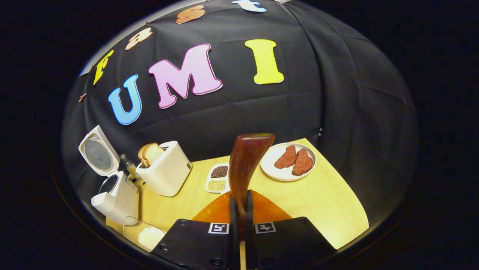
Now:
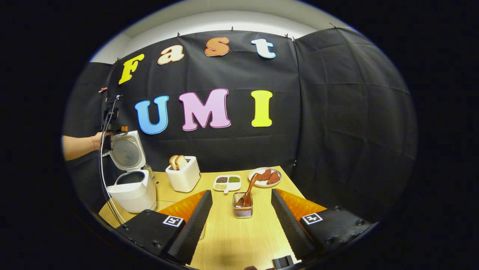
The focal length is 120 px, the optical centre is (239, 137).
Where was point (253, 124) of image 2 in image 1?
[256, 81]
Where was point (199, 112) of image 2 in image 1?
[175, 79]
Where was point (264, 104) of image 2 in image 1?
[268, 55]
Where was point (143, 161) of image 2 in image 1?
[115, 161]
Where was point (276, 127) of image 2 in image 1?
[290, 83]
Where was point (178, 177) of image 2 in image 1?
[149, 177]
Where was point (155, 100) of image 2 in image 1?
[125, 84]
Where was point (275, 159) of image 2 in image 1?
[295, 129]
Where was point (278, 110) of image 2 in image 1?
[289, 63]
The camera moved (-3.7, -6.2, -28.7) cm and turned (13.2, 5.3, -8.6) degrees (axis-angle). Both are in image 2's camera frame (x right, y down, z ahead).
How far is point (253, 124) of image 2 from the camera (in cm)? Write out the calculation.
In image 1: (256, 81)
Lens distortion: too large to triangulate
Estimated depth: about 84.2 cm
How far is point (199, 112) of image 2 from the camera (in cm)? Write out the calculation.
In image 1: (175, 79)
Lens distortion: too large to triangulate
Estimated depth: about 76.9 cm
